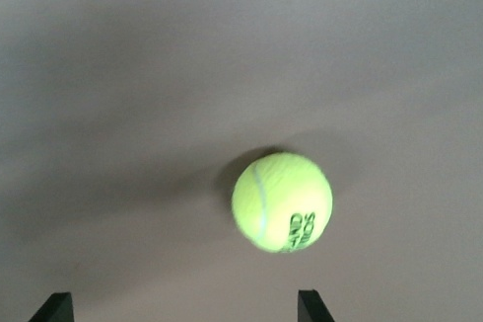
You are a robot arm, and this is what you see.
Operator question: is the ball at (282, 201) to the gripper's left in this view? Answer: No
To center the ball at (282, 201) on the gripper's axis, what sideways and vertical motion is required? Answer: Go 5.7cm to the right and 2.3cm up.
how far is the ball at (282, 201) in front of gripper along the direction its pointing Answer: 8.3cm ahead.
